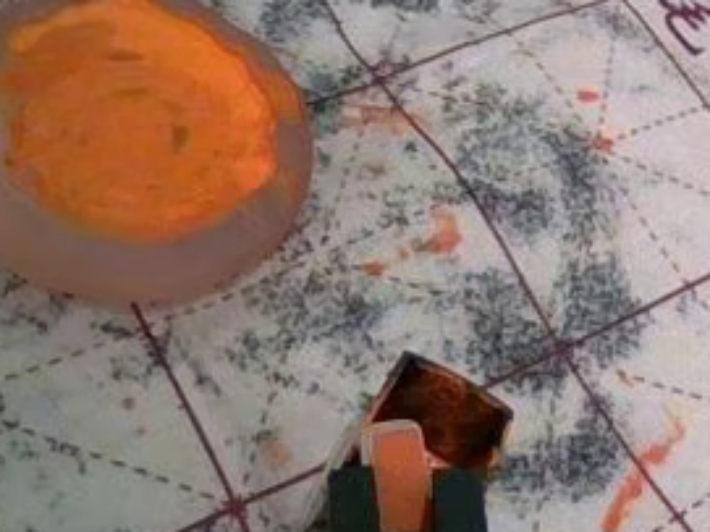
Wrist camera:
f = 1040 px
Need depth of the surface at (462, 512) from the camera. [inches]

It's roughly 6.0 in from the lens.

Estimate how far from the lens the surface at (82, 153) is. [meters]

The surface at (82, 153) sits about 0.262 m away.

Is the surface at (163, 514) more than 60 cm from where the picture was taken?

No

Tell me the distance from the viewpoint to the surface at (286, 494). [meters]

0.242 m, roughly.

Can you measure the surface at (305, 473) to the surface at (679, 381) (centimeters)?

Around 10.8 cm, point to point.

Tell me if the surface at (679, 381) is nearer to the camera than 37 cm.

Yes

